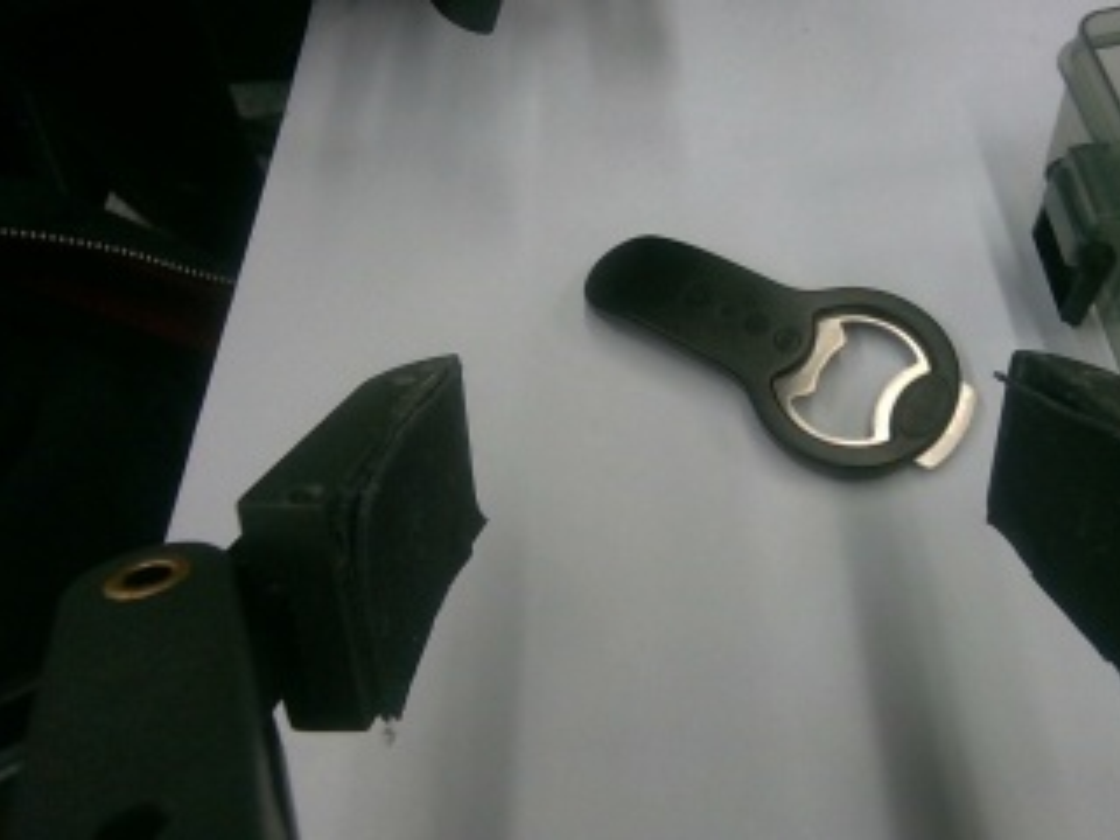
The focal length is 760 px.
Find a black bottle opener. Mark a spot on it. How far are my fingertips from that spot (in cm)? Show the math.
Where the fingertips would meet: at (737, 463), depth ≈ 11.2 cm
Black bottle opener: at (764, 327), depth ≈ 17.6 cm
Ahead = object depth - fingertip depth = 17.6 - 11.2 = 6.4 cm
Right of the fingertips ≈ 1.1 cm
Down from the fingertips ≈ -2.8 cm
Total distance = √(ahead² + right² + down²) = √(6.4² + 1.1² + (-2.8)²) = 7.1 cm
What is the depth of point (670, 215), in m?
0.21
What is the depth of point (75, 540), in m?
0.23
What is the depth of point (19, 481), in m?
0.23
